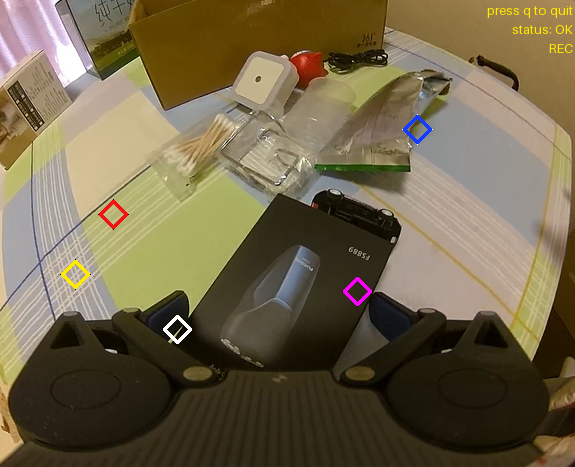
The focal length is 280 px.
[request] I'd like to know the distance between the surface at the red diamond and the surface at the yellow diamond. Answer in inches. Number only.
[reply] 2.8
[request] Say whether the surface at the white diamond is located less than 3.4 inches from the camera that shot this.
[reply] Nope
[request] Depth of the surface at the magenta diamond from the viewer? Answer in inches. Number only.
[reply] 5.5
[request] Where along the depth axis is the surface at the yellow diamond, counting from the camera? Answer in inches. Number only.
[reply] 8.0
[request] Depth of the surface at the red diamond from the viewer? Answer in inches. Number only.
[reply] 9.2
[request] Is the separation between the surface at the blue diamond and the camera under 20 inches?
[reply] Yep
